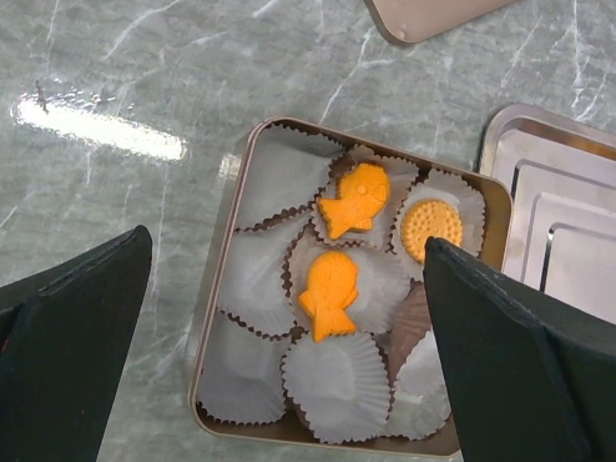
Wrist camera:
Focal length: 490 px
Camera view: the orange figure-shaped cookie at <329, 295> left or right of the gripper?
Right.
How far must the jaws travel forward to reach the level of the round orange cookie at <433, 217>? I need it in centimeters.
13.0 centimetres.
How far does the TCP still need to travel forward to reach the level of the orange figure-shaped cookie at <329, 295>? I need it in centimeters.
6.8 centimetres.
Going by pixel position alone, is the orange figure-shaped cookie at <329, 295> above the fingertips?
No.
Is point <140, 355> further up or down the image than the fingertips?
Down.
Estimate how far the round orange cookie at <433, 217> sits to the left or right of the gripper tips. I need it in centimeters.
9.8 centimetres to the right.
